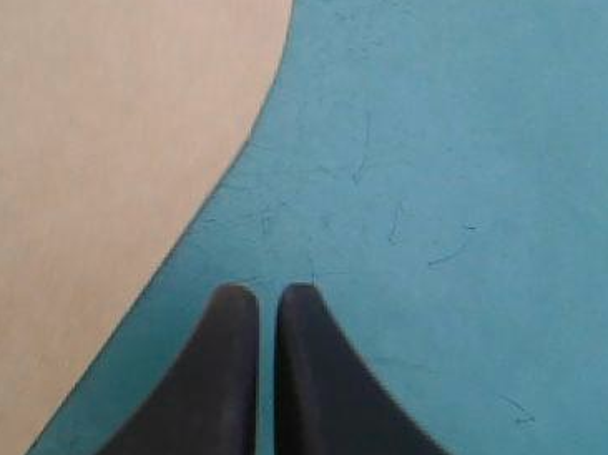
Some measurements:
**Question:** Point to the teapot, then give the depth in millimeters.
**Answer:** Can't see any teapot.

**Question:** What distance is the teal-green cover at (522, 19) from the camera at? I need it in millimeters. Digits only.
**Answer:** 299

